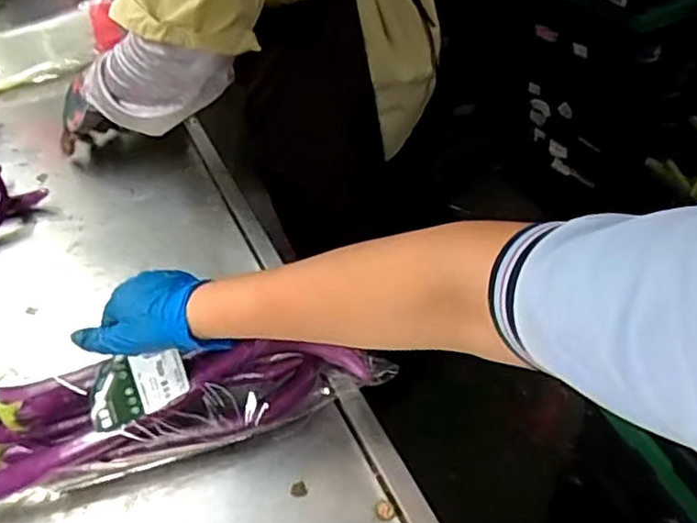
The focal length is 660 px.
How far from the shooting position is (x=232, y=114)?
0.92 metres

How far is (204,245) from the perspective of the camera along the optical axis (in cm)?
76.4

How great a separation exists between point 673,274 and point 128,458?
1.488 feet

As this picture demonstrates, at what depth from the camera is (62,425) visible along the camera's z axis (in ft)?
1.94

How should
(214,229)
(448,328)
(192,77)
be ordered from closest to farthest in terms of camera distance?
(448,328) < (192,77) < (214,229)

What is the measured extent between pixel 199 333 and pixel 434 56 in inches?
23.24

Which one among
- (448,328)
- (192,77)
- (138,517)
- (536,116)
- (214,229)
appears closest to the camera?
(448,328)

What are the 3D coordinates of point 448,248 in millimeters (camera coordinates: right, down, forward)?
(60, -9, 391)

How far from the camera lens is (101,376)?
1.854 ft

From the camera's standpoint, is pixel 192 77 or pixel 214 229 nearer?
pixel 192 77

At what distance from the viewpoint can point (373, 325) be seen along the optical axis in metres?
0.42

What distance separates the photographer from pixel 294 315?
0.45 metres

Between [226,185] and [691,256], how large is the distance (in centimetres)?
61.0

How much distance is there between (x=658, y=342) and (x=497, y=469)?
24.13 inches

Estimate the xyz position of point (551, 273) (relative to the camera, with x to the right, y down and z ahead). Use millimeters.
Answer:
(97, 5, 315)

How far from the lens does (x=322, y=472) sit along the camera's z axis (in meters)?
0.57

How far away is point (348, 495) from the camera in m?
0.55

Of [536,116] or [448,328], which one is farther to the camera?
[536,116]

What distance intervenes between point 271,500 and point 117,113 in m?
0.44

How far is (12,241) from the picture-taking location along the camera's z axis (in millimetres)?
811

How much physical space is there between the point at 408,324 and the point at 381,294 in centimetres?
2.5

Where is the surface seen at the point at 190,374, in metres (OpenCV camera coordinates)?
(-0.134, 0.093, 0.566)

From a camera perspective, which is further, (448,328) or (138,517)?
(138,517)
